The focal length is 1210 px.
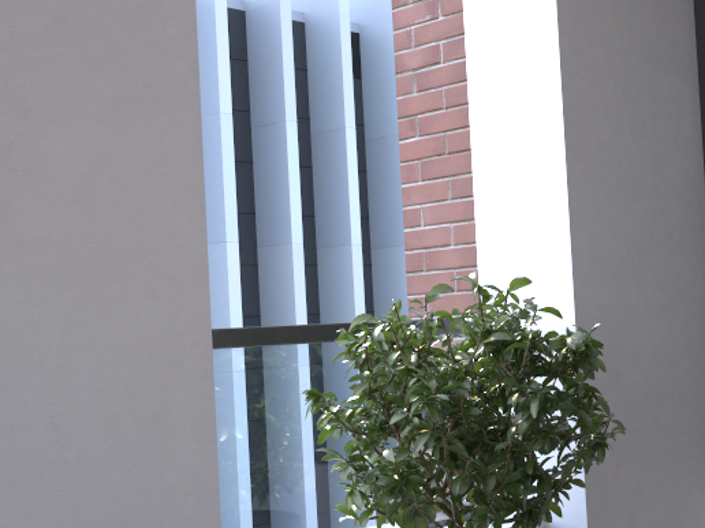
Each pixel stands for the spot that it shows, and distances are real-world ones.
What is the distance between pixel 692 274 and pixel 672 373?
0.35 m

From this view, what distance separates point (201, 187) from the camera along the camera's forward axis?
2554 millimetres

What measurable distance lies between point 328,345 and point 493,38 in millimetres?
1110

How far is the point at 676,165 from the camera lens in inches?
154

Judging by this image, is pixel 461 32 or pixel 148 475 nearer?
pixel 148 475

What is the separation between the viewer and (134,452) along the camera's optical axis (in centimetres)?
239

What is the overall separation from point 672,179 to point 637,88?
0.33m

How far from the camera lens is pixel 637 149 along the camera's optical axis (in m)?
3.75

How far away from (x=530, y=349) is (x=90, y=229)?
1.03 meters

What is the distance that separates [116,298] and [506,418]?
3.65 ft

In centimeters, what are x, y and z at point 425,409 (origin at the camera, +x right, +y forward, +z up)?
(16, 263, -32)

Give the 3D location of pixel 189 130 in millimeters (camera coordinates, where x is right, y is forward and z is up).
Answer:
(-340, 2544, 279)

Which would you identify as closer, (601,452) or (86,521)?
(86,521)

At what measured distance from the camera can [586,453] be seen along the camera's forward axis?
2675 millimetres

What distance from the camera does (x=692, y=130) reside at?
399 cm

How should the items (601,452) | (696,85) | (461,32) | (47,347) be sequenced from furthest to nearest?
(696,85)
(461,32)
(601,452)
(47,347)

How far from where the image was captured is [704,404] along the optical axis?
391 cm

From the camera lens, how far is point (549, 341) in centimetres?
271

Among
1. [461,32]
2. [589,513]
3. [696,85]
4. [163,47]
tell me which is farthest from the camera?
[696,85]

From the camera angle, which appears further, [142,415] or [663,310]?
[663,310]

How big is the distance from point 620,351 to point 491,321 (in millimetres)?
897

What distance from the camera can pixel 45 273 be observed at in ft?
7.49

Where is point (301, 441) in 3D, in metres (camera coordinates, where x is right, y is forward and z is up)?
(-0.13, 3.15, -0.46)
